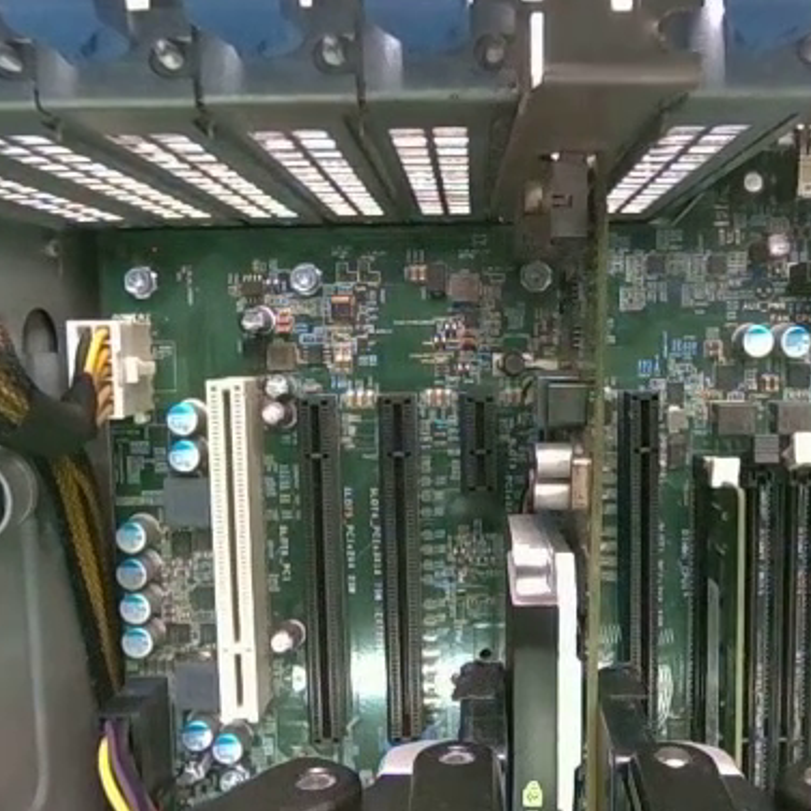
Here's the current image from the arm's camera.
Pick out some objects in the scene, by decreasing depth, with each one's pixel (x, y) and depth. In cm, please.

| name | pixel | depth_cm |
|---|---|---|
| black PCI express slot | [637, 551] | 22.1 |
| blue silver capacitor | [233, 743] | 21.8 |
| blue silver capacitor | [198, 734] | 21.8 |
| black PCI express slot | [399, 416] | 21.7 |
| black PCI express slot | [478, 427] | 21.7 |
| blue silver capacitor | [138, 642] | 21.6 |
| black PCI express slot | [319, 416] | 21.6 |
| blue silver capacitor | [136, 607] | 21.5 |
| blue silver capacitor | [134, 573] | 21.5 |
| blue silver capacitor | [138, 534] | 21.4 |
| blue silver capacitor | [186, 457] | 21.2 |
| blue silver capacitor | [186, 418] | 21.0 |
| white PCI slot | [233, 405] | 20.6 |
| white power connector | [134, 366] | 20.0 |

